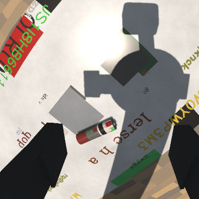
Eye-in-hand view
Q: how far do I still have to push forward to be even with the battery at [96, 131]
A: 89 mm
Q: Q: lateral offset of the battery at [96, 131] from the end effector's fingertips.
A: 26 mm left
